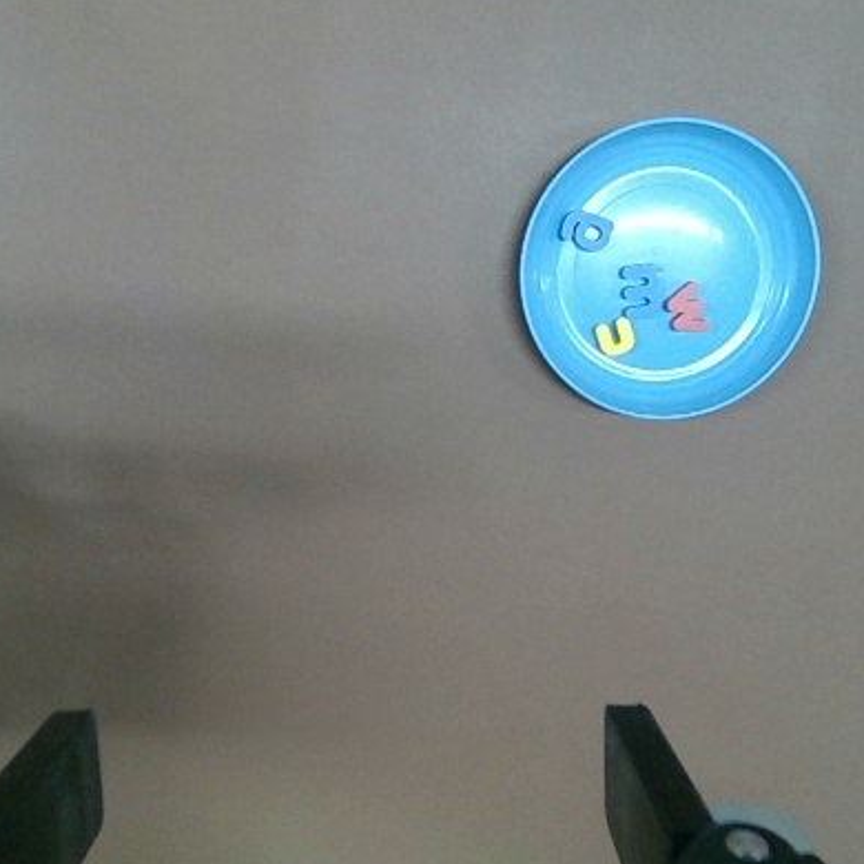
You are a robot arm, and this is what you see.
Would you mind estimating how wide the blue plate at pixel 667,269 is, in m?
Just about 0.194 m.
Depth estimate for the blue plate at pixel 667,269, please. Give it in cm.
It's about 57.8 cm away.
